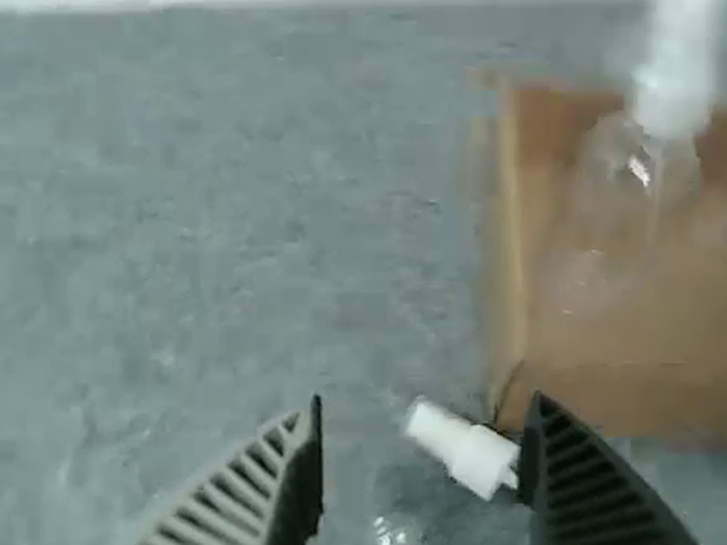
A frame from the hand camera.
I need to know which of the point at x=280, y=149 and the point at x=649, y=362 is farther from the camera. The point at x=280, y=149
How far is the point at x=205, y=60 from where the picture was taken? ~42.8 cm
Identify whichever of the point at x=200, y=300 and the point at x=259, y=467 lies farther from the camera. The point at x=200, y=300
